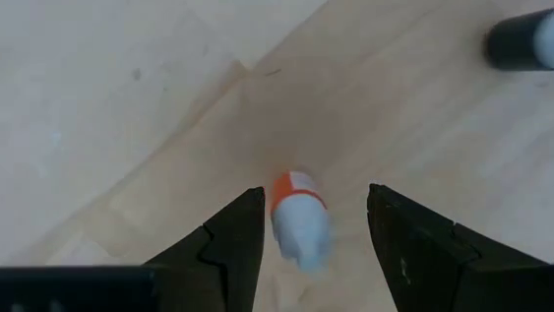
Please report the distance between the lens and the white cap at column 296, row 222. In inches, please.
approximately 3.7 in

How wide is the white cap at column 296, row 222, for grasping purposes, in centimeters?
approximately 1.6 cm

